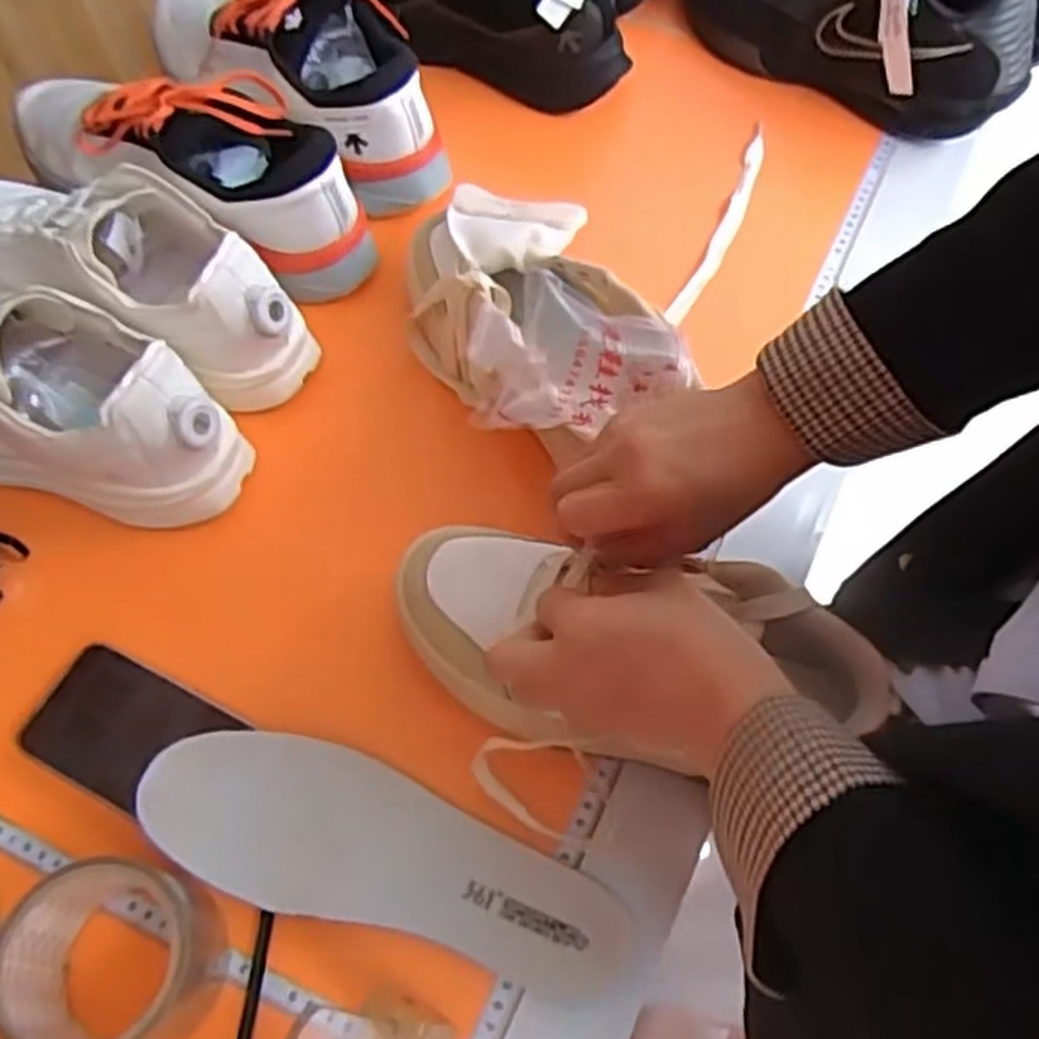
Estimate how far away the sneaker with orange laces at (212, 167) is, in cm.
65.3
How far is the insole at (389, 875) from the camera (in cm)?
48.5
